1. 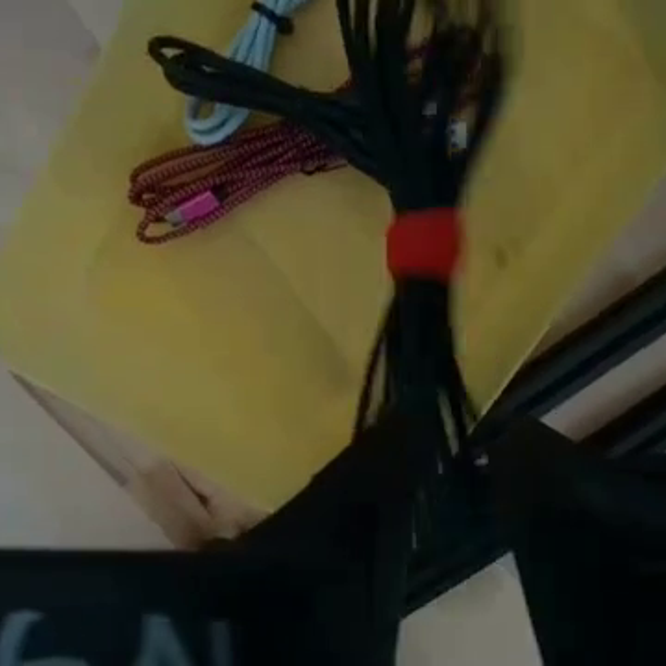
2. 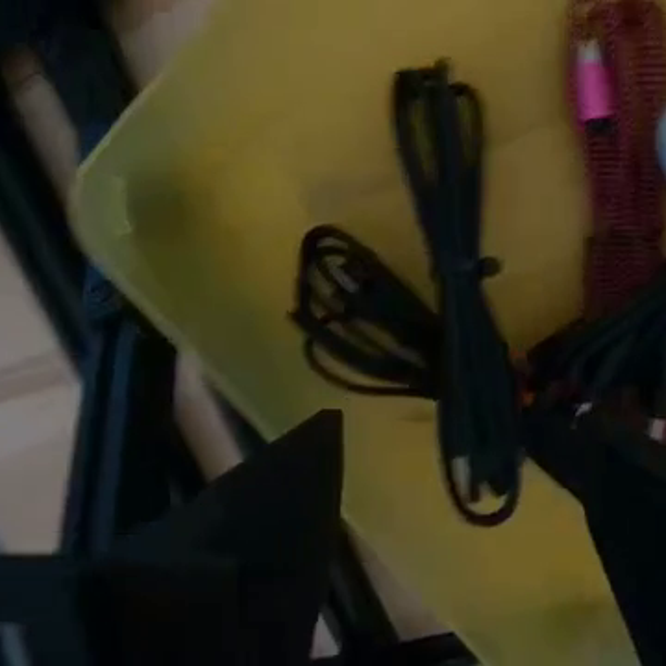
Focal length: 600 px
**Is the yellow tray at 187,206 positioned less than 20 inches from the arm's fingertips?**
yes

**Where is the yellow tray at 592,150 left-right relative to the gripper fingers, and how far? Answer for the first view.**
right: 3.0 inches

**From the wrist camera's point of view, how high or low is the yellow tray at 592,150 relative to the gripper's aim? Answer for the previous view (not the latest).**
up: 1.7 inches

